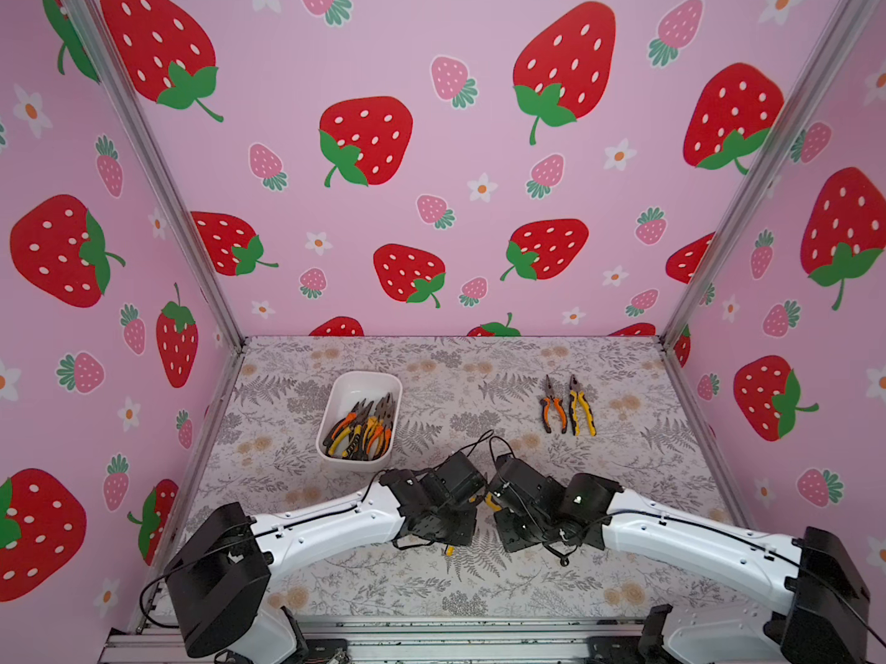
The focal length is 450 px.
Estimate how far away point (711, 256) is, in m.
1.050
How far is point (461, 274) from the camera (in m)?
1.126
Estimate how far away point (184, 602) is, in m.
0.443
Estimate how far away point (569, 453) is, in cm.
101.6
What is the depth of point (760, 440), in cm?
92.1
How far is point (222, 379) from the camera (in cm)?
121.1
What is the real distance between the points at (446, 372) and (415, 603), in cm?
55.4
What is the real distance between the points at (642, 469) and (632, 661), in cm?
38.6
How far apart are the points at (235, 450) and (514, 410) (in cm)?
64.8
